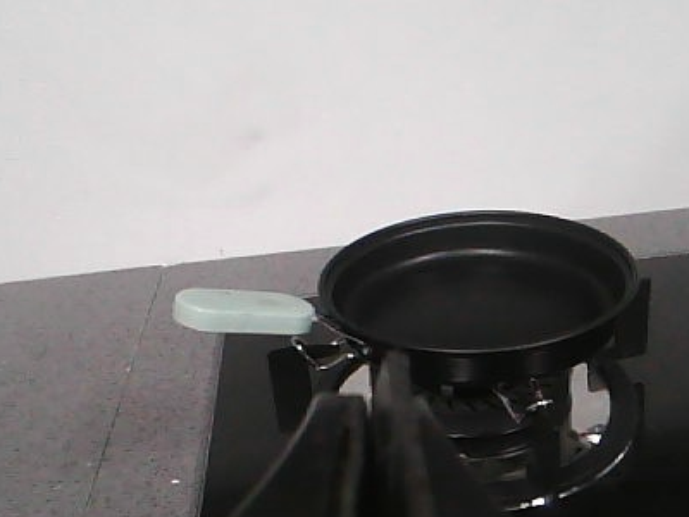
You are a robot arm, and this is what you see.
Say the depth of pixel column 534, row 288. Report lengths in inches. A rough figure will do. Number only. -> 19
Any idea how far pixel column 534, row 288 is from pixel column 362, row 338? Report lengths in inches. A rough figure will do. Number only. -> 5
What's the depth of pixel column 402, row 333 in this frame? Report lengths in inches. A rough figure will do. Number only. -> 17
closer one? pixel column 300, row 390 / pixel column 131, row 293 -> pixel column 300, row 390
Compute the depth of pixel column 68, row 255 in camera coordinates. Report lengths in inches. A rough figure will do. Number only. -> 28
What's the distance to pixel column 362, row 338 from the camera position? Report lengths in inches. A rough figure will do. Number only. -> 15
